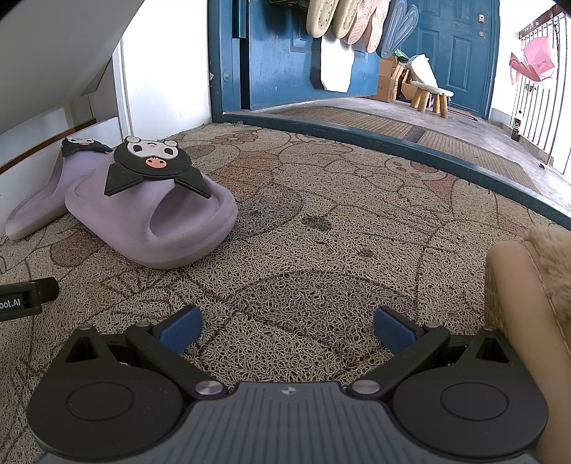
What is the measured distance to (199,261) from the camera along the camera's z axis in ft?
0.619

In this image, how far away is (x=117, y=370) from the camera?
55 mm

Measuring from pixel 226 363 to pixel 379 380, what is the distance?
0.304 ft

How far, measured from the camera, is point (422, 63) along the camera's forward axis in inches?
55.07

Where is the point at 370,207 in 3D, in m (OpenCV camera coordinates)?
(0.082, -0.039, 0.253)

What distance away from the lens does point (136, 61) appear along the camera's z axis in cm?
32.2

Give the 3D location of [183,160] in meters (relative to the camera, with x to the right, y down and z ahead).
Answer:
(-0.082, -0.068, 0.192)

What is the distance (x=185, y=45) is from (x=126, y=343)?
0.558 metres

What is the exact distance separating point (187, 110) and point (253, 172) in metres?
0.309

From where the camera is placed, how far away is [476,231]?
0.227 meters

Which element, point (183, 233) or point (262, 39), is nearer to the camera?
point (183, 233)

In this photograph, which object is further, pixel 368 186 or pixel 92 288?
pixel 368 186

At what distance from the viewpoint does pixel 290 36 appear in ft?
1.872

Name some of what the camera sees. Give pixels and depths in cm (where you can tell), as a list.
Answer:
- blue door (281, 54): 58.5 cm
- tan furry slipper (535, 286)

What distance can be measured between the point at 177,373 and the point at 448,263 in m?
0.206

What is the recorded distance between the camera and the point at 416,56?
55.01 inches

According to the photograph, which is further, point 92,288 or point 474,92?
point 474,92

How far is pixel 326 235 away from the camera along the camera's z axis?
21.5cm
